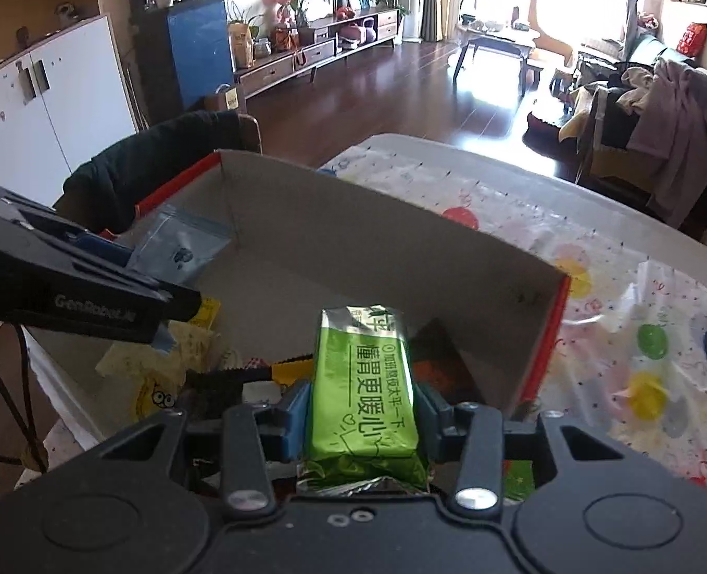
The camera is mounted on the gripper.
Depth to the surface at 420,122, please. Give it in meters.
2.26m

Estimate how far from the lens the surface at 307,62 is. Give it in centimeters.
251cm

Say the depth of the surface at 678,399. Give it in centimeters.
24cm

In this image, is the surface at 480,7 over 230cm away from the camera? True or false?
True

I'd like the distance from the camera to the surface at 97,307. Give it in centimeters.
10cm

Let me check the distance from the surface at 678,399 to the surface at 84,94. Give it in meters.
1.99m

